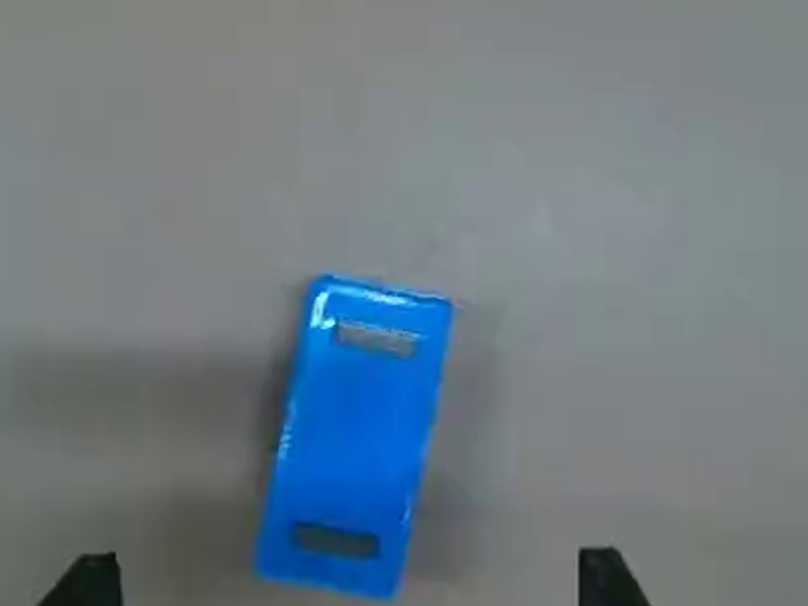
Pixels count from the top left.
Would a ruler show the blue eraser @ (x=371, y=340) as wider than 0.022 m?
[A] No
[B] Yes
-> [B] Yes
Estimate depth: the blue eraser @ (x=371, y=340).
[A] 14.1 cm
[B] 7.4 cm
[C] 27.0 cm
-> [C] 27.0 cm
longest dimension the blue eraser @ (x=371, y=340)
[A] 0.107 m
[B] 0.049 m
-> [A] 0.107 m
